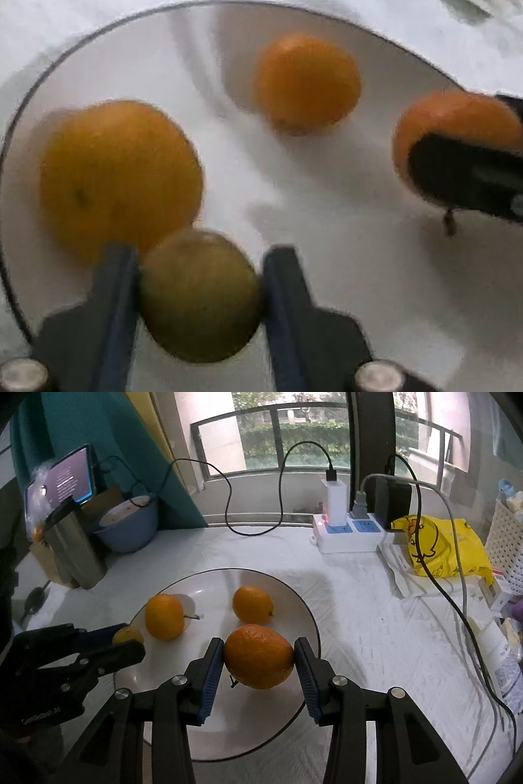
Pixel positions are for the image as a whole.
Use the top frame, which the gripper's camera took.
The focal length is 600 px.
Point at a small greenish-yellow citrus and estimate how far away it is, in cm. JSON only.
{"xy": [199, 297], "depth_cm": 10.6}
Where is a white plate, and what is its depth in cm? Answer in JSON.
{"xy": [493, 365], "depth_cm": 14.9}
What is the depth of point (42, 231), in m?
0.146
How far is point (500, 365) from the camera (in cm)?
14.7
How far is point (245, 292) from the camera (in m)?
0.108
